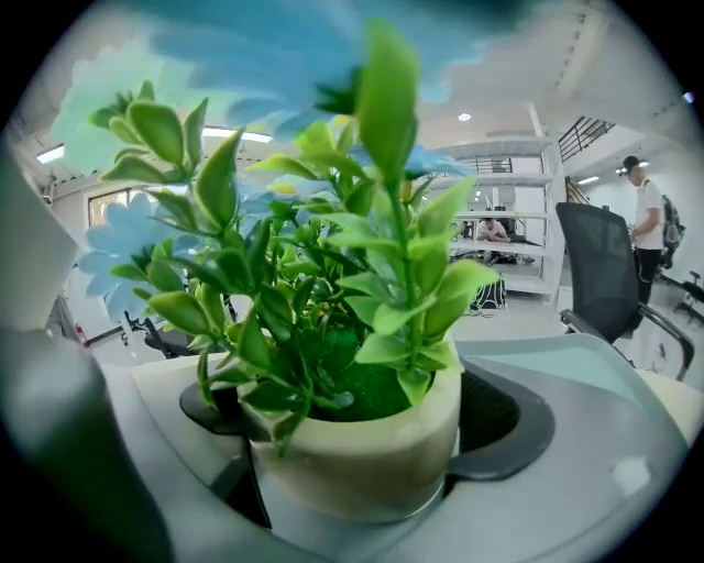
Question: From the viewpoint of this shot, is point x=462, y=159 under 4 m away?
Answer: yes

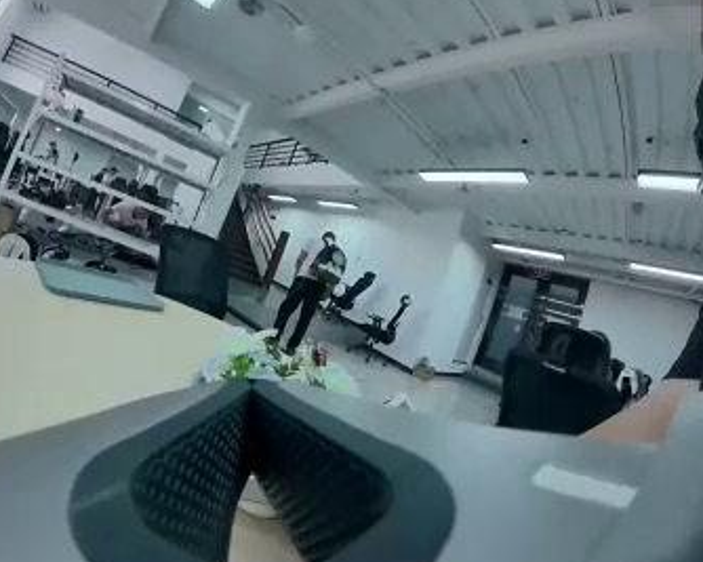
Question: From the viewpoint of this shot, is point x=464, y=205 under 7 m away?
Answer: yes

